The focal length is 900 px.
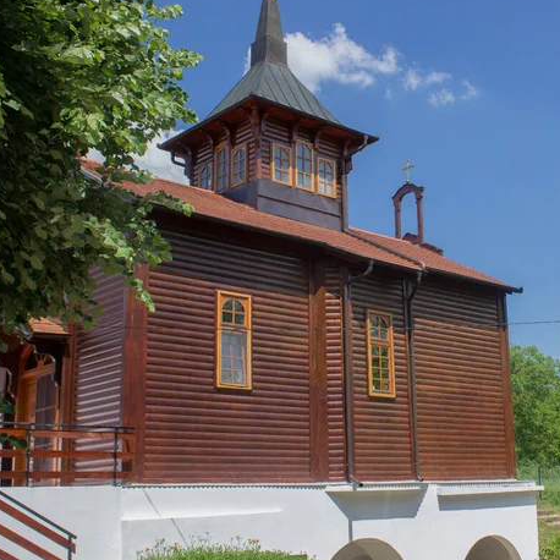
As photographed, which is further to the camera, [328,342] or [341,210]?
[341,210]

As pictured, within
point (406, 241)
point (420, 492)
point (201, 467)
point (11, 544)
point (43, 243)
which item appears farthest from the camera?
point (406, 241)

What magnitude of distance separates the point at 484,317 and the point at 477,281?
0.98m

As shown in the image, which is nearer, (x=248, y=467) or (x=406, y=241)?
(x=248, y=467)

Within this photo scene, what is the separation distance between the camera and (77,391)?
15.6 metres

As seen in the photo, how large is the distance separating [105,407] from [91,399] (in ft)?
1.91

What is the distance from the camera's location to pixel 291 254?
56.4ft

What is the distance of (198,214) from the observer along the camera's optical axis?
1503 centimetres

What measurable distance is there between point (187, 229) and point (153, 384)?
2.77 meters

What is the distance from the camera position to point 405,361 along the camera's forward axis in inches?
736

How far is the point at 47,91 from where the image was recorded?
5.90 m

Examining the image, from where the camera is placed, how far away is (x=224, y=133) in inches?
788

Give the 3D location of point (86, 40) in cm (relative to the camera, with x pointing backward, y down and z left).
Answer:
(-640, -169, 137)

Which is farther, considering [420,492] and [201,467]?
[420,492]

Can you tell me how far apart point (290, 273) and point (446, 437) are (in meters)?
5.37

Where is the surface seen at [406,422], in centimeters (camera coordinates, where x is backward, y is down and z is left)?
(-1842, 291, -259)

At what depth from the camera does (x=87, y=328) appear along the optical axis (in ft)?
23.3

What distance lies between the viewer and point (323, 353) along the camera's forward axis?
1719 centimetres

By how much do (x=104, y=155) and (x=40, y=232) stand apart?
1465mm

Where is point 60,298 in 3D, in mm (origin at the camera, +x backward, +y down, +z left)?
(-6748, 142, 1644)

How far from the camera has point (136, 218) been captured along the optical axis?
7.33 m

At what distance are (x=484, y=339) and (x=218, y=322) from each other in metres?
7.93

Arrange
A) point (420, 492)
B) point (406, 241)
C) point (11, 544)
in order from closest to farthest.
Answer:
point (11, 544)
point (420, 492)
point (406, 241)
